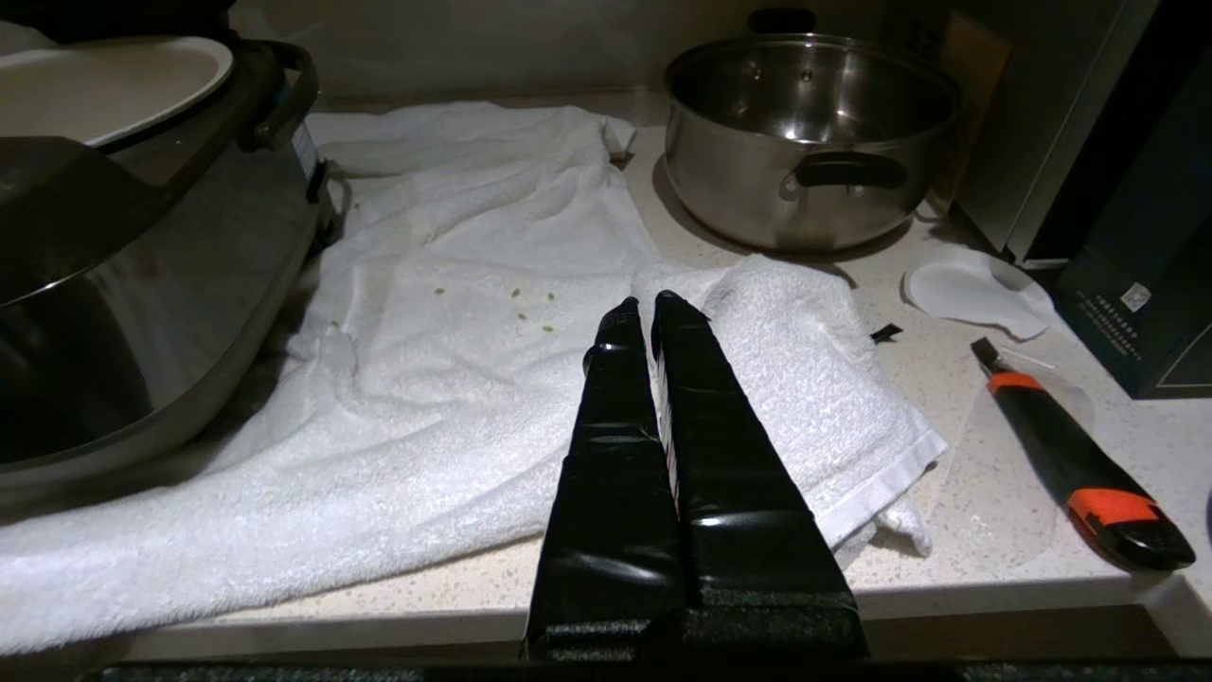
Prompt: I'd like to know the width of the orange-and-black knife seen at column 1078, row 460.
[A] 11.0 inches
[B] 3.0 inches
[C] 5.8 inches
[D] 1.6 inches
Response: [D]

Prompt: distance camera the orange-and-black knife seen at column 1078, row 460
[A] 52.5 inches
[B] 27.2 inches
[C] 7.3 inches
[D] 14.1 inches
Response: [D]

